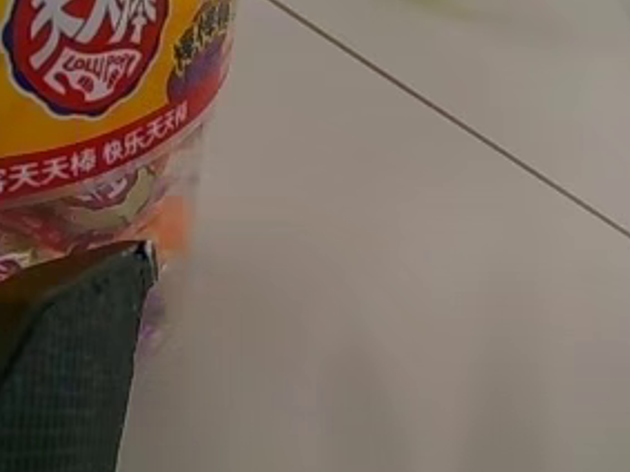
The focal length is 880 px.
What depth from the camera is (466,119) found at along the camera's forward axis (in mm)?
358

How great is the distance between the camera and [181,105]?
14.9cm

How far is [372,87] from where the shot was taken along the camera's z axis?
369mm

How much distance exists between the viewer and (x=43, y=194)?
142 mm

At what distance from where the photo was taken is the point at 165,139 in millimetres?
152

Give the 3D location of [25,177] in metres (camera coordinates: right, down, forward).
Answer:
(-0.043, -0.009, 0.138)

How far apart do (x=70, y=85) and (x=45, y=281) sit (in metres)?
0.05

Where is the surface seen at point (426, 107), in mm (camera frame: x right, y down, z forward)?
(47, -54, 364)

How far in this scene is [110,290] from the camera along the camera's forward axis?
9.1cm

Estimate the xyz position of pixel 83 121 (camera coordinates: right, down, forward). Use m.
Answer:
(-0.034, -0.017, 0.136)

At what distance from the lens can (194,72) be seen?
14.9 centimetres

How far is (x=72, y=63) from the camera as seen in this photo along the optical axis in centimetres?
12.8

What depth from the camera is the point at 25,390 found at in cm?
7.2
